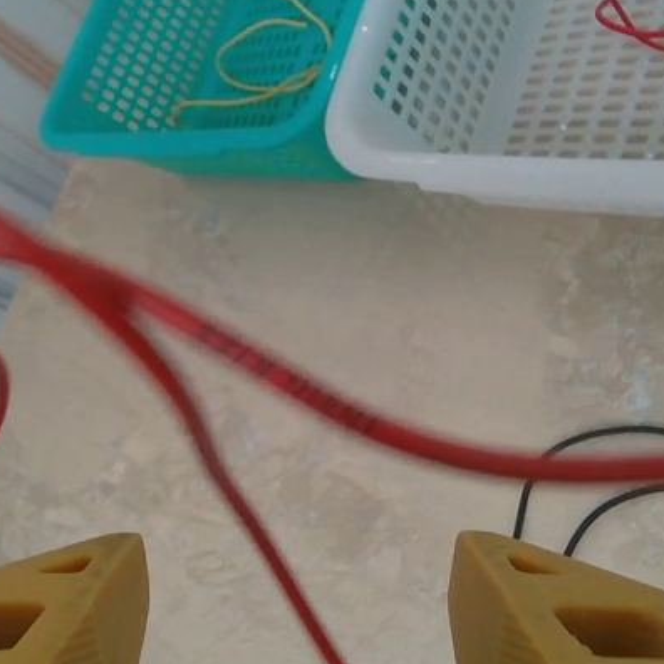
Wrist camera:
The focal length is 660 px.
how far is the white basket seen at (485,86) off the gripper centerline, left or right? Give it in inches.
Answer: 4.1 inches to the right.
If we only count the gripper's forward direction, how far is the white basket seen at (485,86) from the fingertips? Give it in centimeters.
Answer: 33.2 centimeters.
